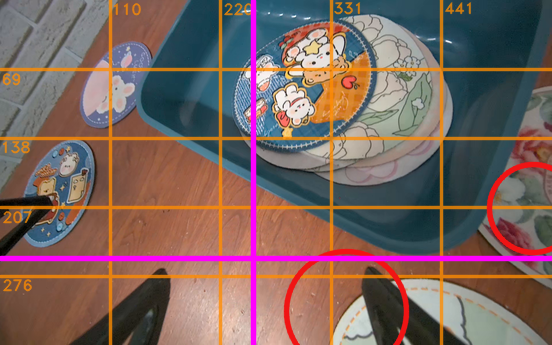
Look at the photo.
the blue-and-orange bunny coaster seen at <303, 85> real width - 17.8 cm
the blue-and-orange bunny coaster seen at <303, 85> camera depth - 23.5 cm
